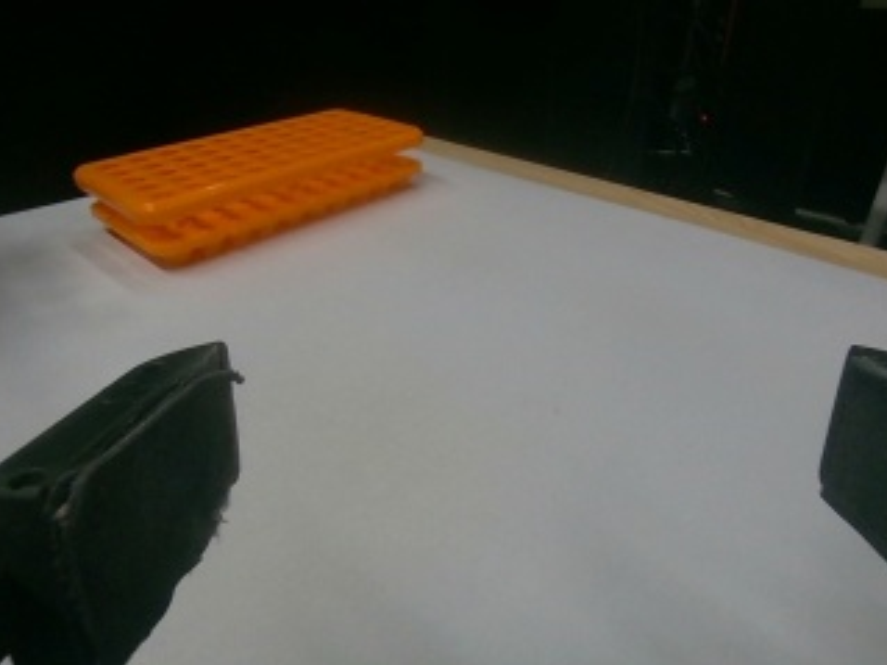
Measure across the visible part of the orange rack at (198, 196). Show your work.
Physical span: about 23.1 cm
Opposite edges: (104, 220), (398, 156)
Apparent span = sqrt((398 - 104)^2 + (220 - 156)^2) = 301 px
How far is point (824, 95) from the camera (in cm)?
145.6
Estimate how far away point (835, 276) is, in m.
0.38
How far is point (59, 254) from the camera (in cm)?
42.6
